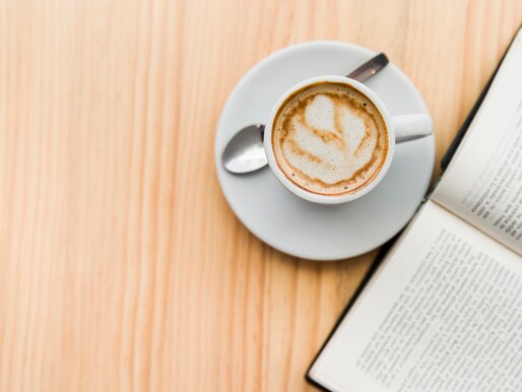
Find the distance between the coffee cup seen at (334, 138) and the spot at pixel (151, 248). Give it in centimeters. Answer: 15.0
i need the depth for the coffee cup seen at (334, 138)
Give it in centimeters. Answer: 62.1
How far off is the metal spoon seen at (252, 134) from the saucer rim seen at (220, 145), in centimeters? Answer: 2.2
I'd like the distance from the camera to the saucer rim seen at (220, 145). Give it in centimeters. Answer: 64.1
